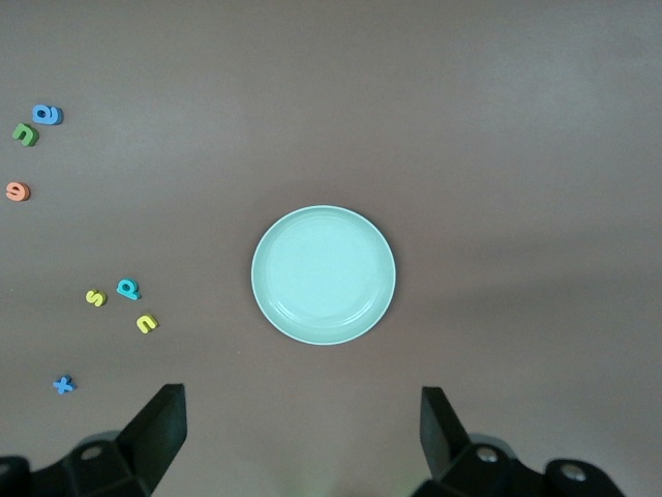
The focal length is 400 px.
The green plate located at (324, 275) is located 41 cm from the end effector's fingertips.
